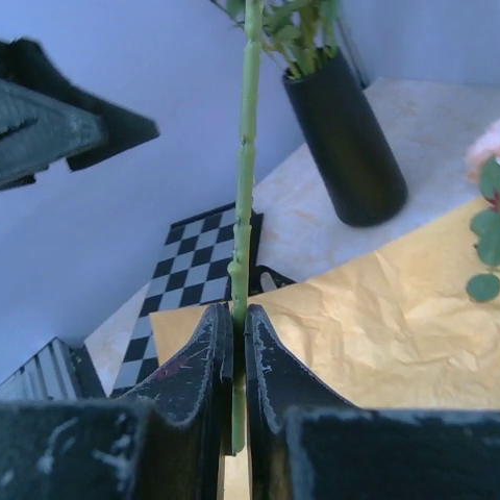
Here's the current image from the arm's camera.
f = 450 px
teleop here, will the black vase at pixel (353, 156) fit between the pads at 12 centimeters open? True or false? True.
